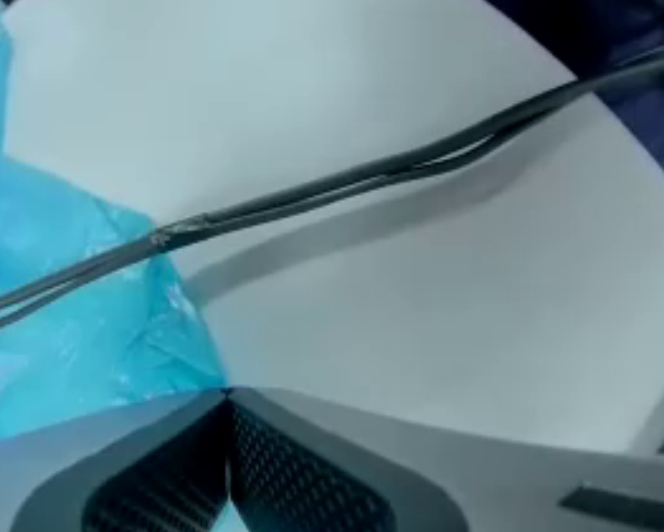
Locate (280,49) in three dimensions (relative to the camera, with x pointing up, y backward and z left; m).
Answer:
(0.135, -0.214, 0.027)

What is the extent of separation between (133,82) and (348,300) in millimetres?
230

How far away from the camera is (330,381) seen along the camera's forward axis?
158mm

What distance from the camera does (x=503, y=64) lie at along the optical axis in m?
0.179

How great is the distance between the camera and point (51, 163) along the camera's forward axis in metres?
0.240

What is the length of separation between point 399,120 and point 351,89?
0.108ft

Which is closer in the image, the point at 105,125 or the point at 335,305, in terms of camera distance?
the point at 335,305

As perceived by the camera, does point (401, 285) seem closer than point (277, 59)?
Yes

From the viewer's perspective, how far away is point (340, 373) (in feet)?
0.521

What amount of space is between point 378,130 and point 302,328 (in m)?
0.100

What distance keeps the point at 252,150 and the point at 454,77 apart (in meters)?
0.113

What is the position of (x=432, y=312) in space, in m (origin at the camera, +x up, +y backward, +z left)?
(-0.019, -0.161, -0.040)

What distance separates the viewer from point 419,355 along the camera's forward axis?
0.515 ft

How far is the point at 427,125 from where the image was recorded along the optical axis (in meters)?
0.179

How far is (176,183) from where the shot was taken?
0.203 m

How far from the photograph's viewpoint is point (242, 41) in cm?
22.5

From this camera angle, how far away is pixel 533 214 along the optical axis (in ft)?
0.527

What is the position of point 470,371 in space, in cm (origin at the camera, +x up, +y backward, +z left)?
(-4.0, -15.2, -5.3)

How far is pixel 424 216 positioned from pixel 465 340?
2.13 inches

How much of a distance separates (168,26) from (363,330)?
0.278 meters
